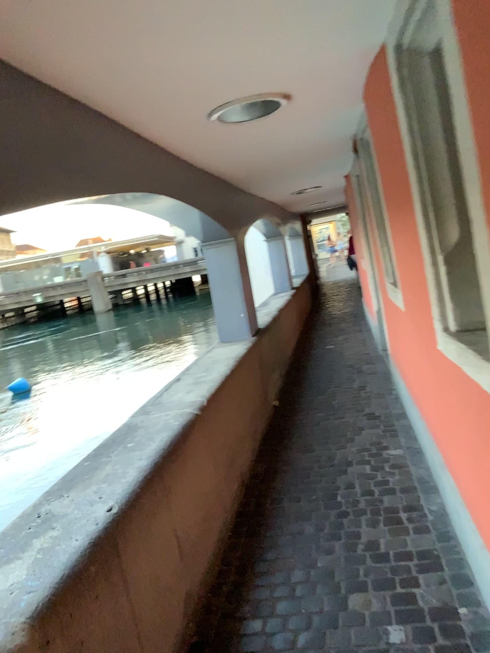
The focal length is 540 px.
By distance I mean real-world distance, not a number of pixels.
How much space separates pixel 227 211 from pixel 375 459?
2.11 m

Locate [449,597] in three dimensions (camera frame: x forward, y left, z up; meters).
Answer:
(2.01, -0.76, -1.03)

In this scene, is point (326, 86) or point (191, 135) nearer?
point (326, 86)

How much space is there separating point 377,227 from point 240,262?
3.83ft

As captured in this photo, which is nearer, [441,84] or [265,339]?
[441,84]

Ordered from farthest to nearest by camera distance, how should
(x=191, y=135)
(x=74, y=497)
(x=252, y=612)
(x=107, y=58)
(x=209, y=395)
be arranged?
(x=209, y=395) > (x=191, y=135) > (x=252, y=612) > (x=74, y=497) > (x=107, y=58)

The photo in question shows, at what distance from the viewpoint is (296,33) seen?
5.74 ft

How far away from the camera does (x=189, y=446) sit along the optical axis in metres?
2.42

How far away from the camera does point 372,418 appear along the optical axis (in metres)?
3.99

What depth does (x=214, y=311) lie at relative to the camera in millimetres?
4676

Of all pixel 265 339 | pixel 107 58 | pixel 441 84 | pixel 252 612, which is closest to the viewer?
pixel 107 58

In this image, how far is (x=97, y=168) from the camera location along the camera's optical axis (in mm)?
2008

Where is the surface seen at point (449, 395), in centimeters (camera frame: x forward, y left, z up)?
(215, -81, -30)

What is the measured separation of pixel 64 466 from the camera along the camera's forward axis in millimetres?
2145

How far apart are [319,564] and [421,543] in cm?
45

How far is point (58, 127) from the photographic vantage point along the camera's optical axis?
5.72 feet

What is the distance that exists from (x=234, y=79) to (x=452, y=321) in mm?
1200

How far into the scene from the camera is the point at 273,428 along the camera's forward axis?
4.15m

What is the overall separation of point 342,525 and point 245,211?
9.84 feet

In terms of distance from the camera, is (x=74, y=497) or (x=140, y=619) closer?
(x=140, y=619)

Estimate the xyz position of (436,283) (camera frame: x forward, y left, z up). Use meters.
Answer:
(1.98, -0.70, 0.13)

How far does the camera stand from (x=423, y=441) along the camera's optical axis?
3299 mm

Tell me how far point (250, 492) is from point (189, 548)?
969mm
